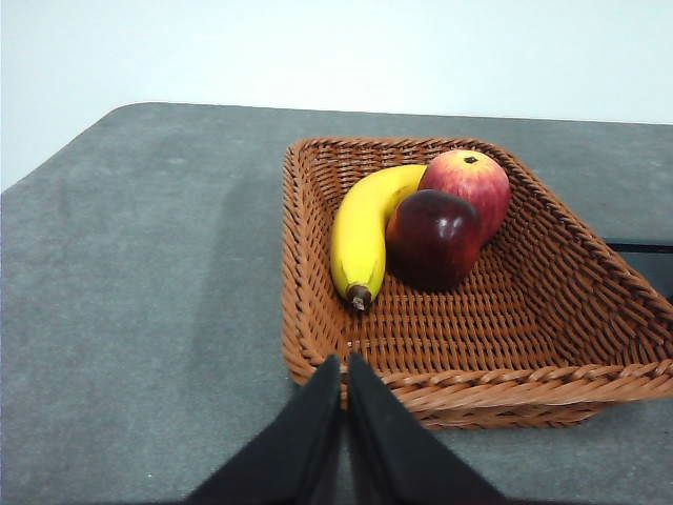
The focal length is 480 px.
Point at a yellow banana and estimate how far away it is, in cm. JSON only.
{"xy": [363, 226], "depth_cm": 32.1}
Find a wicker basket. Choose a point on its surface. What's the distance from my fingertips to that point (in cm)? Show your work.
Where the fingertips would meet: pixel (348, 367), depth ≈ 12.3 cm
Wicker basket: pixel (315, 315), depth ≈ 24.0 cm
Ahead = object depth - fingertip depth = 24.0 - 12.3 = 11.7 cm
Right of the fingertips ≈ -1.5 cm
Down from the fingertips ≈ 0.2 cm
Distance = sqrt(ahead^2 + right^2 + down^2) = sqrt(11.7^2 + (-1.5)^2 + 0.2^2) = 11.8 cm
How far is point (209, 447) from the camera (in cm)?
23.1
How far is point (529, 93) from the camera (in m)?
0.698
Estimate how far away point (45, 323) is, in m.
0.298
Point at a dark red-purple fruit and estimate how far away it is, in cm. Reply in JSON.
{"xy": [433, 239], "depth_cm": 29.8}
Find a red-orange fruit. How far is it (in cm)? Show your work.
Pixel: (467, 181)
Edges: (437, 156), (504, 217)
Apparent span = sqrt((504 - 437)^2 + (217 - 156)^2) = 91 px
Physical span ≈ 6.7 cm
Distance from the camera = focal length * physical span / apparent span = 480 * 6.7 / 91 = 35.3 cm
